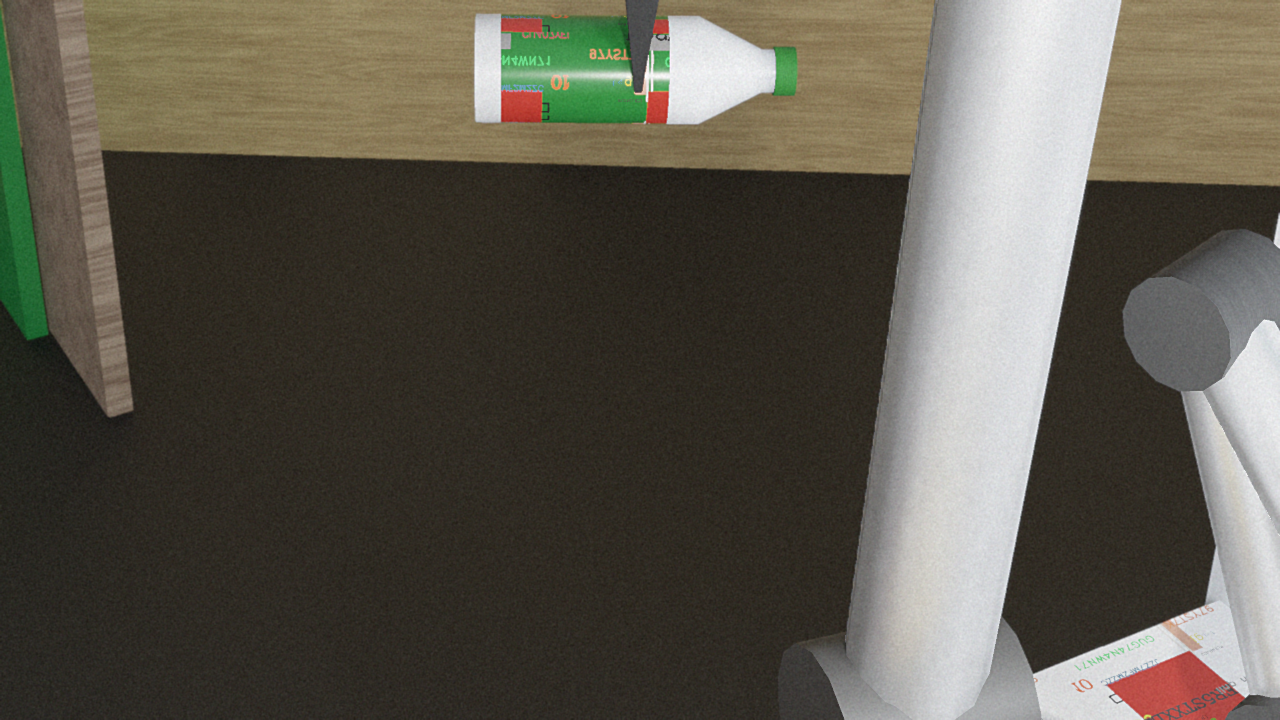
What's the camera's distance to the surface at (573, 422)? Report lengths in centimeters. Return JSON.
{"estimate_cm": 337.9}
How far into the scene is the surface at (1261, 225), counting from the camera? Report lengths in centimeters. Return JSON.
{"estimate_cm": 390.7}
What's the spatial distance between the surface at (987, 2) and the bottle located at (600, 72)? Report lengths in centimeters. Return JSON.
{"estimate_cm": 50.2}
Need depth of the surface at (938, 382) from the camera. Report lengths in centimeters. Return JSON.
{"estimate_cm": 100.4}
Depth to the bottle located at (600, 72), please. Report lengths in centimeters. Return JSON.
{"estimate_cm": 136.9}
